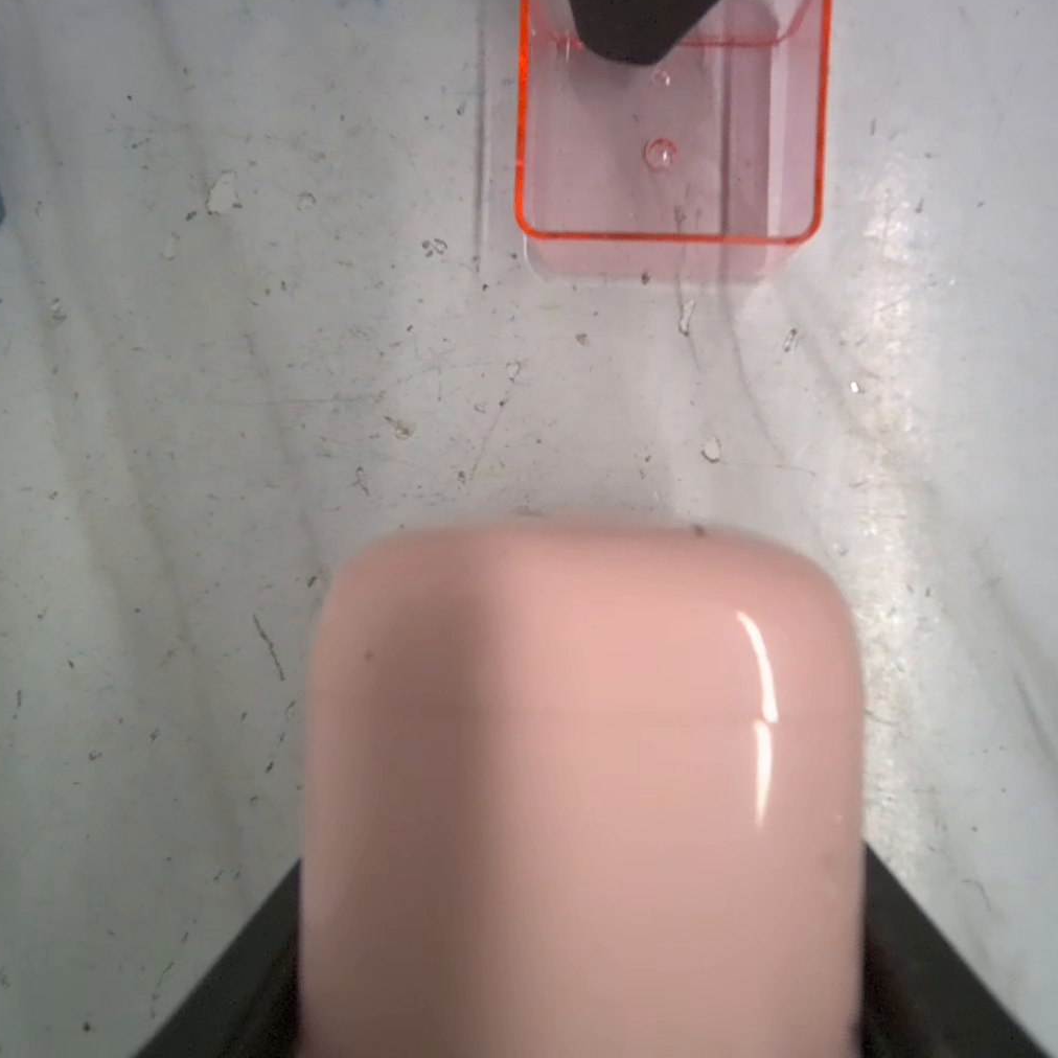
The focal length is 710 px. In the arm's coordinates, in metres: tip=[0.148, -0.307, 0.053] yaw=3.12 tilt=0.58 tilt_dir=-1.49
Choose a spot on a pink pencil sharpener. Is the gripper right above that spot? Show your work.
Pink pencil sharpener: at (583, 758)
Spot straight below the gripper: (559, 833)
Gap right in the image ≈ 0.005 m
Gap up in the image ≈ 0.021 m
Image right, in the arm's axes = (cos(yaw), sin(yaw)) = (cos(3.12), sin(3.12)) = (-1.000, 0.022)
Image up, in the arm's axes = (-sin(yaw), cos(yaw)) = (-0.022, -1.000)
Move = gap right · image right + gap up · image up = 0.005 · (-1.000, 0.022) + 0.021 · (-0.022, -1.000) = (-0.005, -0.021) m
Goal = tip + move = (0.148, -0.307) + (-0.005, -0.021) = (0.143, -0.328) m
Length of the move = √((-0.005)² + (-0.021)²) = 0.022 m
Lined up (within 0.02 m)? 0.022 ≥ 0.02, so no
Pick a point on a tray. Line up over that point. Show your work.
Tray: at (671, 175)
Spot straight below the gripper: (559, 833)
Gap right in the image ≈ 0.021 m
Gap up in the image ≈ 0.103 m
Image right, in the arm's axes = (cos(yaw), sin(yaw)) = (cos(3.12), sin(3.12)) = (-1.000, 0.022)
Image up, in the arm's axes = (-sin(yaw), cos(yaw)) = (-0.022, -1.000)
Move = gap right · image right + gap up · image up = 0.021 · (-1.000, 0.022) + 0.103 · (-0.022, -1.000) = (-0.023, -0.103) m
Goal = tip + move = (0.148, -0.307) + (-0.023, -0.103) = (0.125, -0.410) m
Length of the move = √((-0.023)² + (-0.103)²) = 0.106 m
Lined up to begin with (within 0.02 m)? 0.106 ≥ 0.02, so no
